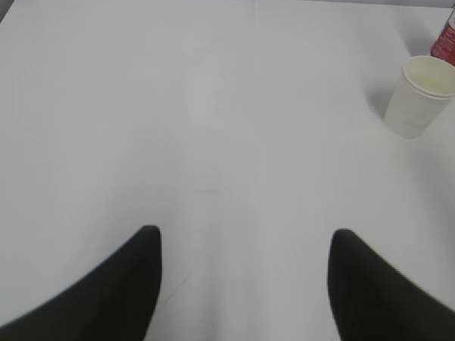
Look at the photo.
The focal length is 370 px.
How far ahead of the fingertips is the cup, measured along the gripper's pointing direction?
a. 17 cm
b. 33 cm
c. 64 cm
d. 9 cm
b
left shift needed to align gripper with the cup?
a. Yes
b. No
b
